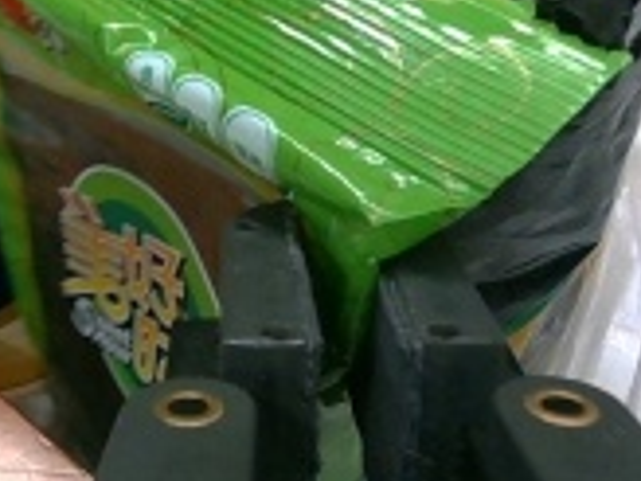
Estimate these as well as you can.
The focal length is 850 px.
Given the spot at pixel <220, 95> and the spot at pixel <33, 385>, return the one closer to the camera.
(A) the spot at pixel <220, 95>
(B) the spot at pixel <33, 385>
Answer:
(A) the spot at pixel <220, 95>
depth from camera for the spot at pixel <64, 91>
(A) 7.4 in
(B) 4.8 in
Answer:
(B) 4.8 in
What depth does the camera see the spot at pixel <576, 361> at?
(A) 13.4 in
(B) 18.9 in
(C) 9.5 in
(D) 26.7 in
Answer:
(C) 9.5 in
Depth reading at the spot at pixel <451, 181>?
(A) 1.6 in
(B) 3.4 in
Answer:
(B) 3.4 in
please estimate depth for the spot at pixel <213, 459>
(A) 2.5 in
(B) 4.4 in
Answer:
(A) 2.5 in
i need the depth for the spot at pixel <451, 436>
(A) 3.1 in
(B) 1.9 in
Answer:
(A) 3.1 in
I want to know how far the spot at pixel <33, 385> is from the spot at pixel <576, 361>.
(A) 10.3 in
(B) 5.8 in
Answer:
(B) 5.8 in
